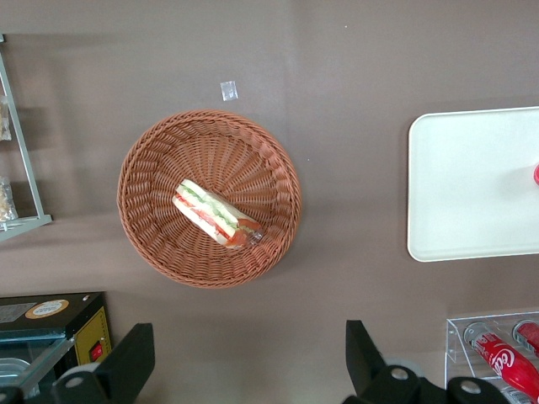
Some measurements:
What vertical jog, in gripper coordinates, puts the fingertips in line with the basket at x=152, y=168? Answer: up: 5 cm
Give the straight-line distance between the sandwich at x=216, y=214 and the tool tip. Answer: 33 cm
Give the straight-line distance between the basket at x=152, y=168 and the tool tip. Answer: 44 cm
